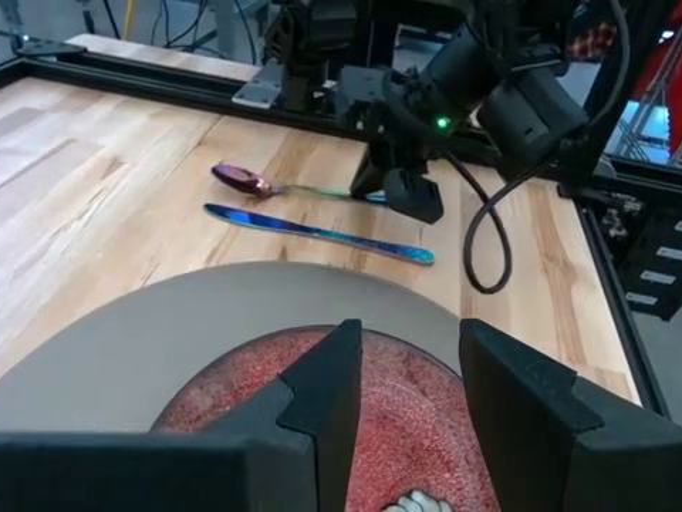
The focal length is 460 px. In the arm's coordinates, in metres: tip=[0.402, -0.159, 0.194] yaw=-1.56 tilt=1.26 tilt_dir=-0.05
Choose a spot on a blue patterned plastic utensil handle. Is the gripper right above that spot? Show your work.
Blue patterned plastic utensil handle: pixel (250, 219)
Spot straight below the gripper: below the image
Offset right in the image: about -0.098 m
Offset up in the image: about 0.298 m
Image right, in the arm's axes = (cos(yaw), sin(yaw)) = (cos(-1.56), sin(-1.56)) = (0.011, -1.000)
Image up, in the arm's axes = (-sin(yaw), cos(yaw)) = (1.000, 0.011)
Move = offset right * image right + offset up * image up = -0.098 * (0.011, -1.000) + 0.298 * (1.000, 0.011) = (0.297, 0.101) m
New position = tip + move = (0.402, -0.159) + (0.297, 0.101) = (0.699, -0.058) m
Length of the move = sqrt(0.297^2 + 0.101^2) = 0.314 m
Lined up (within 0.02 m)? 0.314 >= 0.02, so no
